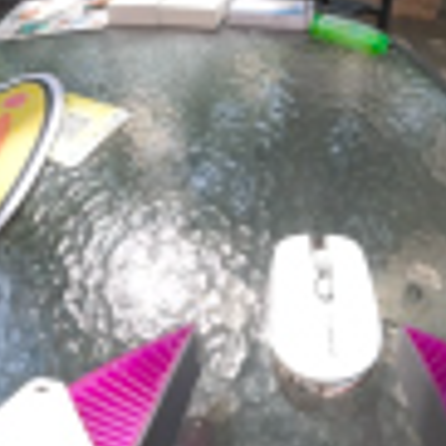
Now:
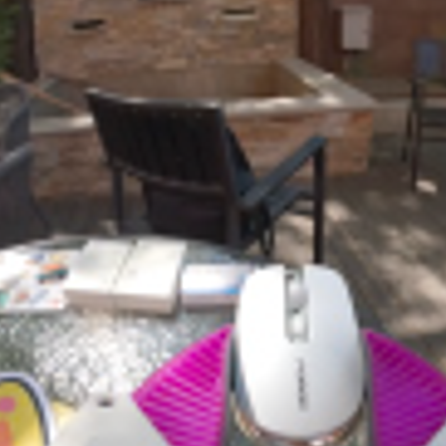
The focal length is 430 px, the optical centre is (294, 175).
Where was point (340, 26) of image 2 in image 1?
out of view
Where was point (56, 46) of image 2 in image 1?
out of view
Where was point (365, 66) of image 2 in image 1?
out of view
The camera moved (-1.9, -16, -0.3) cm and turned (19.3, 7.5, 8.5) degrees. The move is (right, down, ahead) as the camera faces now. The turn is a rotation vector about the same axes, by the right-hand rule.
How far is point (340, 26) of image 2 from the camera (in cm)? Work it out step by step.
In image 1: out of view, so can't triangulate
Estimated depth ≈ 440.2 cm
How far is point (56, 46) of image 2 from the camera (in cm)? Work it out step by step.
In image 1: out of view, so can't triangulate
Estimated depth ≈ 358.5 cm
